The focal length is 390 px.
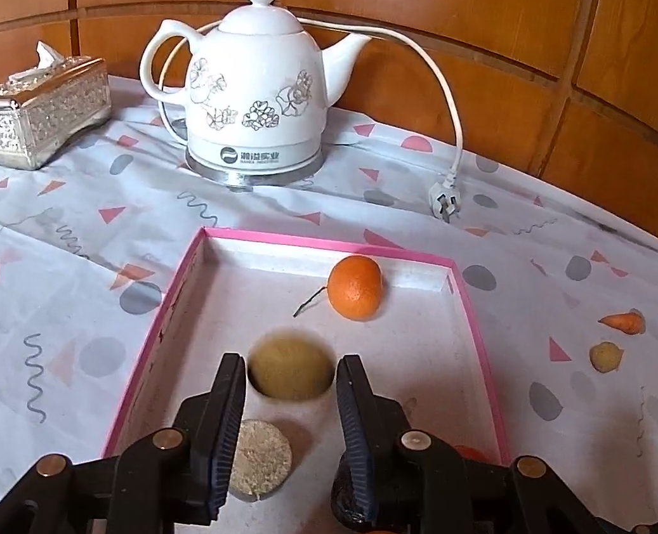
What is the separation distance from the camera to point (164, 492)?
6.1cm

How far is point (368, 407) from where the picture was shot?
91mm

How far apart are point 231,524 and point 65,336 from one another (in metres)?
0.158

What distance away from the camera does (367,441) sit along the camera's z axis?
0.260ft

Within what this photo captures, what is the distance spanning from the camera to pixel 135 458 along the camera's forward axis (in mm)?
66

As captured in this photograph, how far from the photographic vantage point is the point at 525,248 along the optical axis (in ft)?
1.149

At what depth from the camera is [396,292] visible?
28.1cm

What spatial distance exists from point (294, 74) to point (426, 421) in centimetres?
29.4

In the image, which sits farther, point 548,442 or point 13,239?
point 13,239

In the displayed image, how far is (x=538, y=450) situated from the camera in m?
0.197

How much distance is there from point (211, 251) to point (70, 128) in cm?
31.1

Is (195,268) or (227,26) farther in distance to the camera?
(227,26)

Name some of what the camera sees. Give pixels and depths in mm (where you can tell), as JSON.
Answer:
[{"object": "orange", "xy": [355, 287], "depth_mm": 236}, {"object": "little yellowish ball", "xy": [605, 356], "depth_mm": 251}, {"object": "small carrot", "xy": [623, 322]}, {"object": "white kettle", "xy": [256, 92], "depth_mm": 312}, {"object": "pink-rimmed tray", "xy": [478, 346], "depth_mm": 220}, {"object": "shiny tissue box", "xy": [42, 111], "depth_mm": 330}]

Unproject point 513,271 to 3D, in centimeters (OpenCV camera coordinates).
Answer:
(16.2, 0.4, 31.5)

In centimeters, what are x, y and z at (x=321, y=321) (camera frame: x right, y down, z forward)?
(-0.5, 3.5, 24.9)

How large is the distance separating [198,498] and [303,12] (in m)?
0.509

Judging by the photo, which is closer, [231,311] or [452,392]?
[452,392]

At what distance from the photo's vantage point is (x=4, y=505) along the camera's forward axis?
0.043 metres
